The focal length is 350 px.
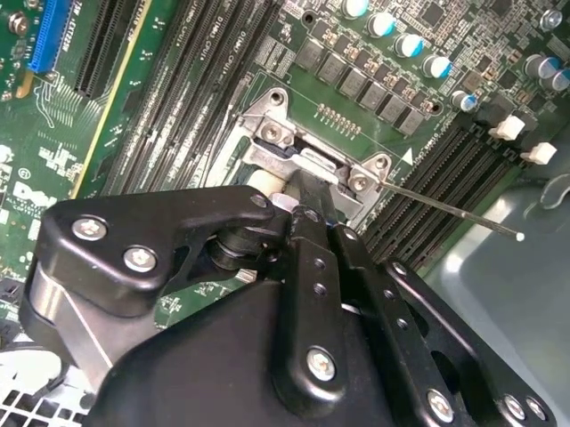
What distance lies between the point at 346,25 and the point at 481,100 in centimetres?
6.8

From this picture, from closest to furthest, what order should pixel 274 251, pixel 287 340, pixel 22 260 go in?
pixel 287 340 → pixel 274 251 → pixel 22 260

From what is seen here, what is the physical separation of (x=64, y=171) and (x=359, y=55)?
14.1 centimetres

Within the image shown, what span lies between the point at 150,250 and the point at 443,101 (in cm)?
13.8

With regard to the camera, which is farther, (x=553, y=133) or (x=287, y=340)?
(x=553, y=133)

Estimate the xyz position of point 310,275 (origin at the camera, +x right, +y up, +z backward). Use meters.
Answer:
(0.006, -0.015, -0.086)

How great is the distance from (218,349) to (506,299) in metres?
0.142

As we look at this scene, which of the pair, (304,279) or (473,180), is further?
(473,180)

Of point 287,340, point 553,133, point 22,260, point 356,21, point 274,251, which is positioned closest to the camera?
point 287,340

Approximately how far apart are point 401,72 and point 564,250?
0.098m

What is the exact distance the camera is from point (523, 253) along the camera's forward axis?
6.17 inches

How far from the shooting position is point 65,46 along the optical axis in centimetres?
13.8

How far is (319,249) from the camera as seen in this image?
3.91 inches

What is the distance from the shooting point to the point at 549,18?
0.139m

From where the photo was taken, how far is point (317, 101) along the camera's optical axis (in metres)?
0.151

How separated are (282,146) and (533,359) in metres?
0.130

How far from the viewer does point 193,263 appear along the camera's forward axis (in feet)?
0.327

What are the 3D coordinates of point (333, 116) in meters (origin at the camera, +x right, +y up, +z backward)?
(0.022, 0.042, -0.154)

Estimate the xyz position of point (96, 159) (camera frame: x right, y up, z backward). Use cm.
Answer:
(-7.1, 2.0, -13.2)

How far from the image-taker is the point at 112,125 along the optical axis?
13.0 centimetres

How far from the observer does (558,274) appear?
13.9cm

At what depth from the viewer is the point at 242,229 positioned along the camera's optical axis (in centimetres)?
10.6

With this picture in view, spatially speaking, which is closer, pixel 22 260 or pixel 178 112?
pixel 178 112
